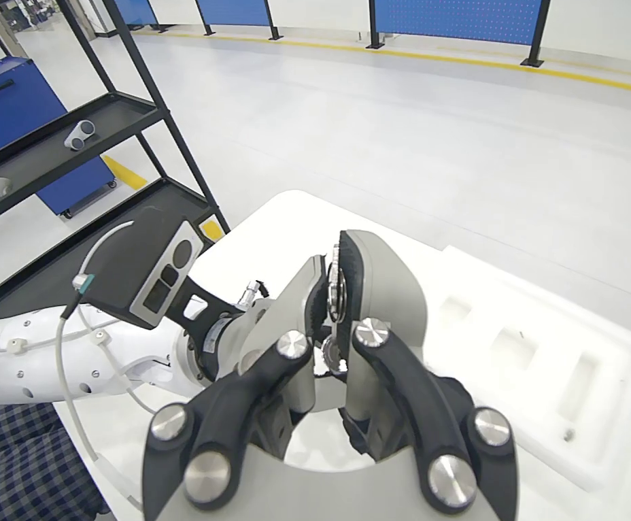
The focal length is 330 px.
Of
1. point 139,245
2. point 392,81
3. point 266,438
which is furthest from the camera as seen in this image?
point 392,81

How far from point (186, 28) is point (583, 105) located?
18.578ft

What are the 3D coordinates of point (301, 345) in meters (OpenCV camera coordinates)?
(-0.004, 0.022, 0.084)

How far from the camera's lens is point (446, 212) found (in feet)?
4.937

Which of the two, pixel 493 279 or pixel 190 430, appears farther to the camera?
pixel 493 279

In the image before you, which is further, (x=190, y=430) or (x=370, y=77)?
(x=370, y=77)

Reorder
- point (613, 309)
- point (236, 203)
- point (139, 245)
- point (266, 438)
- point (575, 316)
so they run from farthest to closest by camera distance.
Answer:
point (236, 203) > point (613, 309) > point (575, 316) > point (139, 245) > point (266, 438)

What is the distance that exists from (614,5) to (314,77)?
2.382 meters

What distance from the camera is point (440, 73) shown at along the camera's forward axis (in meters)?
2.596

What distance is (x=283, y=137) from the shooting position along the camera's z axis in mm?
2297

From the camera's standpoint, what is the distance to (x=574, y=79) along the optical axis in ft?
7.022

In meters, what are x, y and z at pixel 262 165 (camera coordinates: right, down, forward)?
(-0.348, -0.602, 2.090)

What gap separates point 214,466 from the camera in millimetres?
60

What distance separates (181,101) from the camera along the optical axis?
3.179m

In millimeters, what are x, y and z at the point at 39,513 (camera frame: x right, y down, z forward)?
(-416, 379, 477)

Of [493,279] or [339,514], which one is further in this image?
[493,279]

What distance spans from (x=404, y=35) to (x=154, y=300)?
4175 mm

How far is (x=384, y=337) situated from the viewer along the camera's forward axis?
0.083 meters

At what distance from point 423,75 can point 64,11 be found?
8.246 feet

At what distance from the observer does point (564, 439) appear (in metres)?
0.333

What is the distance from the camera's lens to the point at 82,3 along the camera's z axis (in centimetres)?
486.0

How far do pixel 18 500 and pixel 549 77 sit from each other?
3328mm

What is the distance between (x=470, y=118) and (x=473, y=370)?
2114 millimetres
